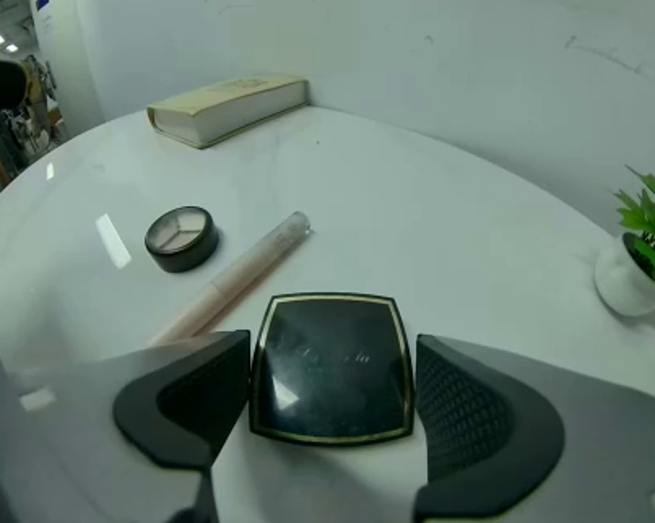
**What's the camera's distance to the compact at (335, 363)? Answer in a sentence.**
The estimated depth of the compact at (335, 363) from the camera is 10.4cm.

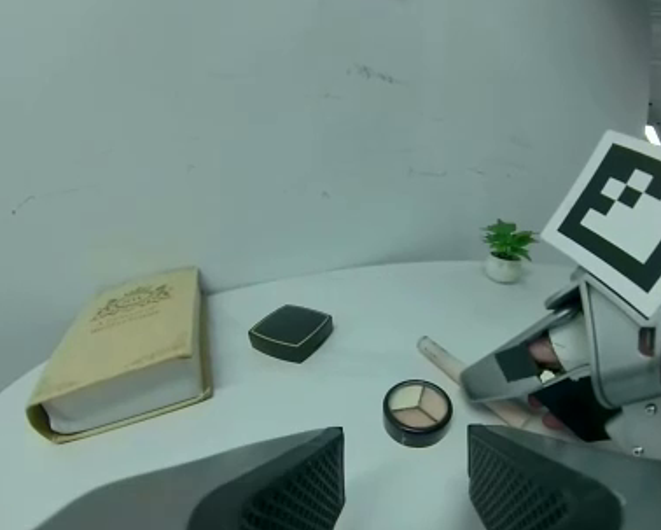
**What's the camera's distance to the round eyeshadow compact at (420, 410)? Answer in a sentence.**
The estimated depth of the round eyeshadow compact at (420, 410) from the camera is 15.5cm.

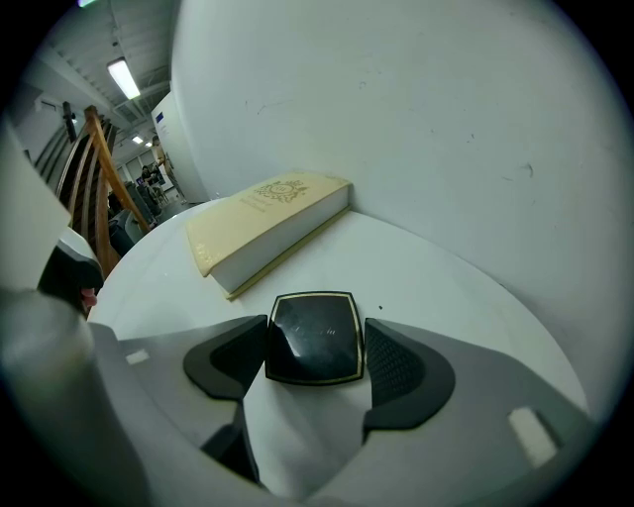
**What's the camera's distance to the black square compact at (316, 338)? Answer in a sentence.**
The estimated depth of the black square compact at (316, 338) from the camera is 9.4cm.

